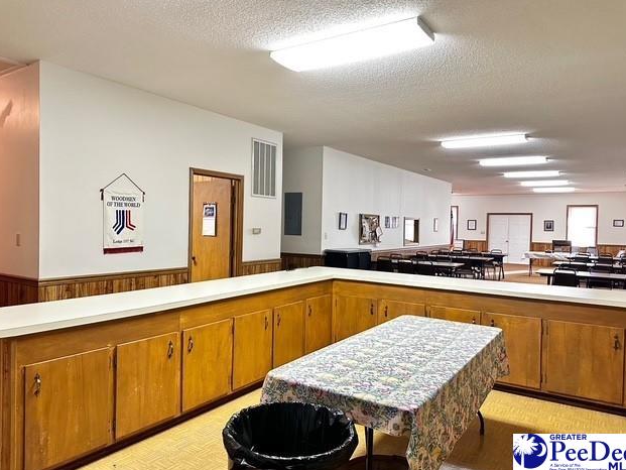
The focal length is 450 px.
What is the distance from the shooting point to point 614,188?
560 inches

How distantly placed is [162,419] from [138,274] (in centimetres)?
215

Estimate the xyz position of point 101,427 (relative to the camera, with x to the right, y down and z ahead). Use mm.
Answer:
(-1209, 1097, 2567)

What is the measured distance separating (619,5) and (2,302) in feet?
18.0

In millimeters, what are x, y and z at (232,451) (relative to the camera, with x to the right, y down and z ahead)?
(-264, 709, 1471)

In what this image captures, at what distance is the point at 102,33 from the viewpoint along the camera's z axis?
3.30m

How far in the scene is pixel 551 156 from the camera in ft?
27.0

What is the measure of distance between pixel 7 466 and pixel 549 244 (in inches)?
678

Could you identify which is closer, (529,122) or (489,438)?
(489,438)

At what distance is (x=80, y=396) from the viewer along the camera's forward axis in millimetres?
2454

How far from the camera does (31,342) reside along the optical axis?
2.24 m

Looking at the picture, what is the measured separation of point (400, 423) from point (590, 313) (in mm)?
2458

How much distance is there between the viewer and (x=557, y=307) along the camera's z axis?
347 cm

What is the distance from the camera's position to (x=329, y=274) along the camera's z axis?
15.0 feet

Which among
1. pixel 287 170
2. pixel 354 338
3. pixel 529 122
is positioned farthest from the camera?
pixel 287 170

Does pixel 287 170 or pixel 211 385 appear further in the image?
pixel 287 170

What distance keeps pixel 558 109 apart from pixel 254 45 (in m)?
3.58

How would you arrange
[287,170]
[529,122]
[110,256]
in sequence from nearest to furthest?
1. [110,256]
2. [529,122]
3. [287,170]

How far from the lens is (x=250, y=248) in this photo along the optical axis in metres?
6.27

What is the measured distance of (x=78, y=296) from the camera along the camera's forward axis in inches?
165

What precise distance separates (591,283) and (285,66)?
6.06 m

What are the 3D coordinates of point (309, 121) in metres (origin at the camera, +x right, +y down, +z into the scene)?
(-0.04, -1.51, 5.97)

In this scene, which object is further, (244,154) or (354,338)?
(244,154)
